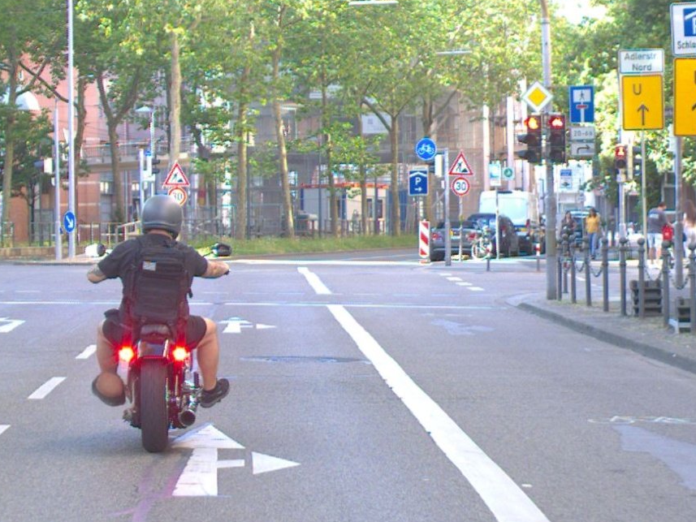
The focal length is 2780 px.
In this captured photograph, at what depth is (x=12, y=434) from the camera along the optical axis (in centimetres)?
1949

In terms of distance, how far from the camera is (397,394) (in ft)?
80.7

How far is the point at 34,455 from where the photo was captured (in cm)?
1797

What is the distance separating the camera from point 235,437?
1954 cm

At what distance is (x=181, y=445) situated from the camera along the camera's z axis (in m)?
16.8

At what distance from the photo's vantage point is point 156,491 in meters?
15.6

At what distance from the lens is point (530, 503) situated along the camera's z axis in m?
15.1

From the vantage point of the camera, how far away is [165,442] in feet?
54.8
